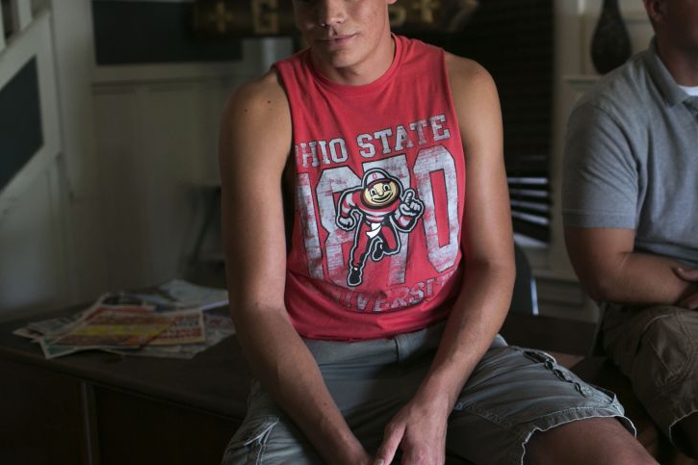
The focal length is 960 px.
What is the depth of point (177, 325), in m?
2.340
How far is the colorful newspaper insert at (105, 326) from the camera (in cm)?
235.0
